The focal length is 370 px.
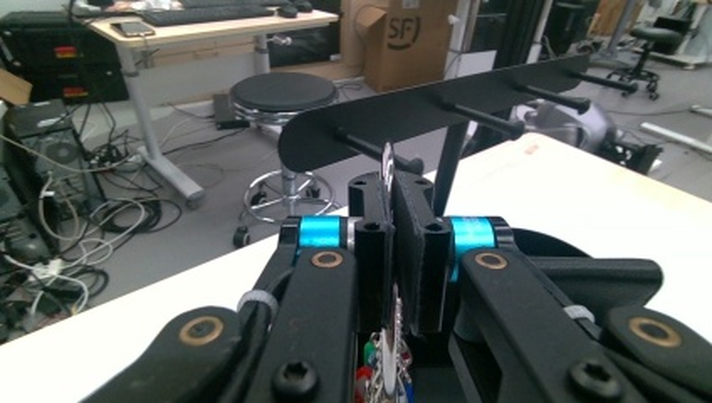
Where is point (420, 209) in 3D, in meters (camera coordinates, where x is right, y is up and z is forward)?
(0.016, -0.002, 0.090)

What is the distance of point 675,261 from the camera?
36.9 cm

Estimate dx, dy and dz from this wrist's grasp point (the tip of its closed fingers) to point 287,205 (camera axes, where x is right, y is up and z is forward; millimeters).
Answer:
(-262, -8, 1238)

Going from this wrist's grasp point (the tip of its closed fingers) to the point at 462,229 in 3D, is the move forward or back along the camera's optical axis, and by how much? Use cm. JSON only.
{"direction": "back", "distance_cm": 2.7}

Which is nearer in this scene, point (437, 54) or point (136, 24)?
point (136, 24)

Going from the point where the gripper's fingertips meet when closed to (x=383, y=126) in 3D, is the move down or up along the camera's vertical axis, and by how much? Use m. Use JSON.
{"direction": "up", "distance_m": 0.040}

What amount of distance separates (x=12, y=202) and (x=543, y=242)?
138.4cm

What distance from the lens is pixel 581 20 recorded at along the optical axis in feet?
12.27

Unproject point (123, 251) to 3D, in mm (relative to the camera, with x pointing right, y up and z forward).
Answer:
(-780, -166, 1214)

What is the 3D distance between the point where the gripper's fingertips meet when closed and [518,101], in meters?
0.15

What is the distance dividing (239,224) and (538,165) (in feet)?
3.60

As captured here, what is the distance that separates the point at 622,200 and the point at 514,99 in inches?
13.84

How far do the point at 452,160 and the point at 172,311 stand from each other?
0.25 meters

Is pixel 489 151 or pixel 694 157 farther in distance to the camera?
pixel 694 157

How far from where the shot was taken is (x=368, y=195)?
0.338 feet

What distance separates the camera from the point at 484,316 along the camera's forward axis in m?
0.06

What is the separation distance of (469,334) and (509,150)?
548 millimetres

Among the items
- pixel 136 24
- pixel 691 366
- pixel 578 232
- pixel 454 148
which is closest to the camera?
pixel 691 366

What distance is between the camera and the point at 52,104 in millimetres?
1349

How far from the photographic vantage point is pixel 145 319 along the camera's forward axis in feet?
0.96

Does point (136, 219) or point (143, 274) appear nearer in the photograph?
point (143, 274)

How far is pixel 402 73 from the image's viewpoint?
2.56 m

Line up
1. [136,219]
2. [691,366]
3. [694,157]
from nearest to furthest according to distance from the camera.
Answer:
[691,366], [136,219], [694,157]

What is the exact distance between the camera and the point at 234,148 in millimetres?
1831

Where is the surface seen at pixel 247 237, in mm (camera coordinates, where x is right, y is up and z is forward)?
(-383, -127, 1287)

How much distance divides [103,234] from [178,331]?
149.3cm

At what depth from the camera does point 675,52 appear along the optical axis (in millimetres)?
3859
